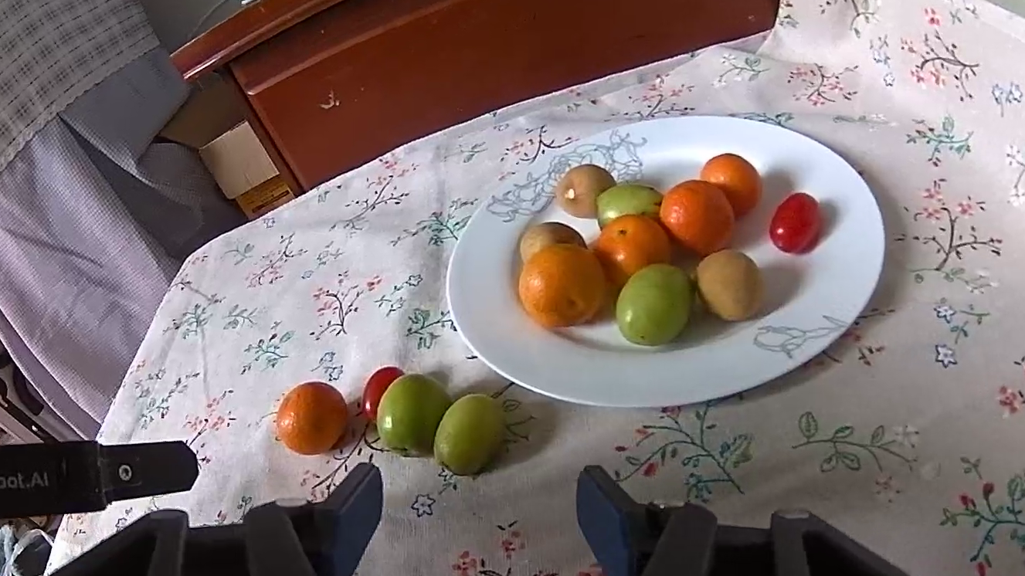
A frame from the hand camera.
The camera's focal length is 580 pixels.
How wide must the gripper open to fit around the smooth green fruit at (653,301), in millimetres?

Approximately 28mm.

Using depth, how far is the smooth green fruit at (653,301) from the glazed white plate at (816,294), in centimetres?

Roughly 6.7cm.

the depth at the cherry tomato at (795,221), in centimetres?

Roughly 20.9cm.

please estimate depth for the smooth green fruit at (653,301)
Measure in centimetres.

I'd estimate 20.2cm.

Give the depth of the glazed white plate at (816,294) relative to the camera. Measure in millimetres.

Looks like 193mm.

